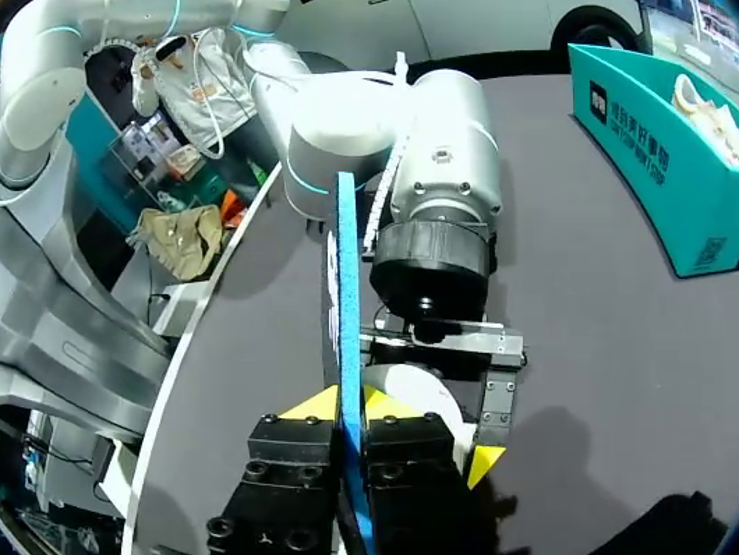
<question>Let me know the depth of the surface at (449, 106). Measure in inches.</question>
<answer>Around 9.2 in.</answer>
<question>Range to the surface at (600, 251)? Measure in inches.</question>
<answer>Roughly 9.3 in from the viewpoint.</answer>
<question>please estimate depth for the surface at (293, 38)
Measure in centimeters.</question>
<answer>176.7 cm or so.</answer>
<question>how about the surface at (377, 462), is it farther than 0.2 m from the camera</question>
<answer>no</answer>
